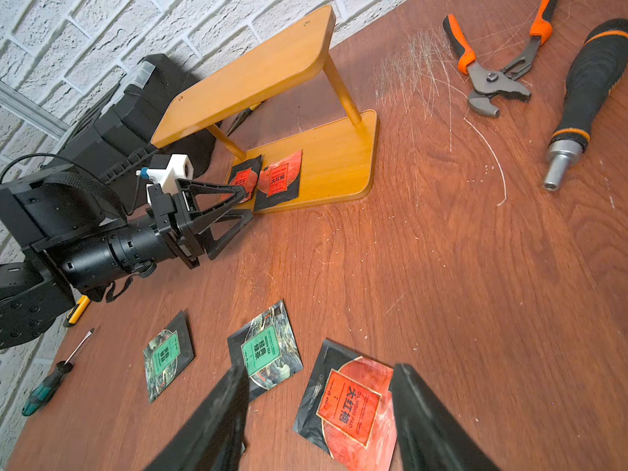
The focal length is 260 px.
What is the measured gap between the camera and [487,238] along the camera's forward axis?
23.4cm

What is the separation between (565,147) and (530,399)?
0.610 ft

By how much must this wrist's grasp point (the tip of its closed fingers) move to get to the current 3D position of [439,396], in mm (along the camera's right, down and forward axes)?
(94, 67, 108)

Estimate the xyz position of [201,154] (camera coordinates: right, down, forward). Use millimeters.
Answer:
(-247, -167, 586)

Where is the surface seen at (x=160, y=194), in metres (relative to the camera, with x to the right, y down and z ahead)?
(-0.171, -0.043, 0.301)

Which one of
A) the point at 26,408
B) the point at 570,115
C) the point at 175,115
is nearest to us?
the point at 570,115

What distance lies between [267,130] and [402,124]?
0.281 meters

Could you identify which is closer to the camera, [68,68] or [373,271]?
[373,271]

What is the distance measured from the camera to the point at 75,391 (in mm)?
478

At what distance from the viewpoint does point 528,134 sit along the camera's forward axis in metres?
0.255

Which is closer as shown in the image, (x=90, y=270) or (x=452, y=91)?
(x=90, y=270)

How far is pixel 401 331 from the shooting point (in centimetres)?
23.9

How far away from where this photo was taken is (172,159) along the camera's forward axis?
340 millimetres

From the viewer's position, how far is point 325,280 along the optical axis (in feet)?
0.999

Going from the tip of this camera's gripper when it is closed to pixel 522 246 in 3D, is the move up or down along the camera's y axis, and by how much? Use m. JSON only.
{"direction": "up", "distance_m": 0.041}

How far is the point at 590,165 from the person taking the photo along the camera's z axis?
0.711 ft

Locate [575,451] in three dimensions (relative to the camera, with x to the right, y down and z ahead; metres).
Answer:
(0.159, 0.122, 0.159)

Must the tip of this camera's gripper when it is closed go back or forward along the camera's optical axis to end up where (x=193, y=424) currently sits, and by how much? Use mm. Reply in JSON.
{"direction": "back", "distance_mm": 26}

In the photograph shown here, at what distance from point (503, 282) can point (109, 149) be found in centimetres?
66.9

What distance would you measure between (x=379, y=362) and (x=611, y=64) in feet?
1.017

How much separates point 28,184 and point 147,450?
1.007 ft

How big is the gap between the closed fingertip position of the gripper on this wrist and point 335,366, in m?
0.172

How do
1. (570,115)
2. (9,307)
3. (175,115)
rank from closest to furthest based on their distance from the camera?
(570,115), (9,307), (175,115)

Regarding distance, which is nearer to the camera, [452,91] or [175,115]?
[452,91]

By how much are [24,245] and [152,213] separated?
0.108 m

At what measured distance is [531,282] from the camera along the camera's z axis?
0.670 ft

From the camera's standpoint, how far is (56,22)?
0.552 m
